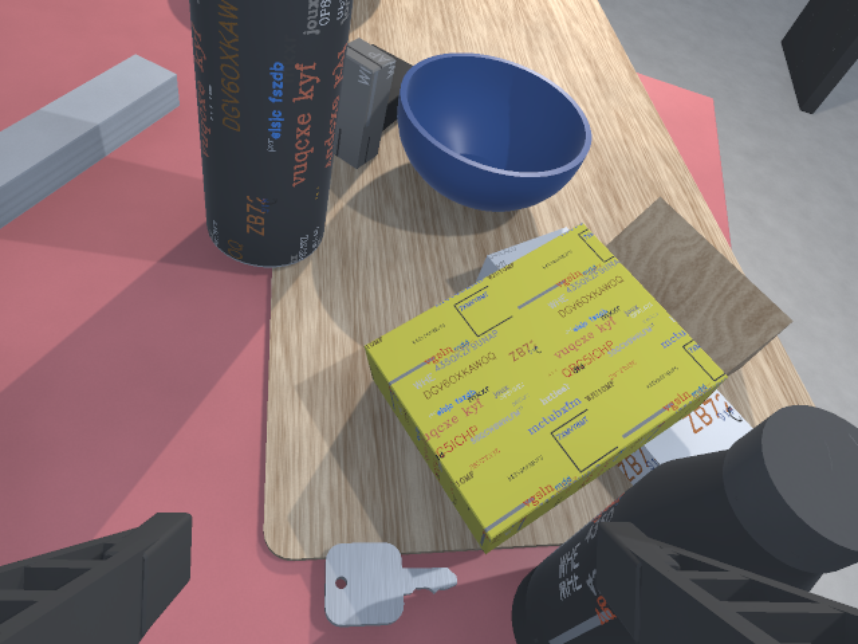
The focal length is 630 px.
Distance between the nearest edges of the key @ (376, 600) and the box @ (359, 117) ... 20 centimetres
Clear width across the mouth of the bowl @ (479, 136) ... 9 centimetres
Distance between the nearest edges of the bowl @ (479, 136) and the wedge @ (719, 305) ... 4 centimetres
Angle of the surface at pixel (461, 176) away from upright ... 6 degrees
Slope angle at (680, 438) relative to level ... 0 degrees
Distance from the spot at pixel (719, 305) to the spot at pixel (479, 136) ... 16 centimetres
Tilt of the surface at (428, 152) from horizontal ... 86 degrees
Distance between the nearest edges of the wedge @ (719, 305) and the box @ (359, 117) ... 13 centimetres
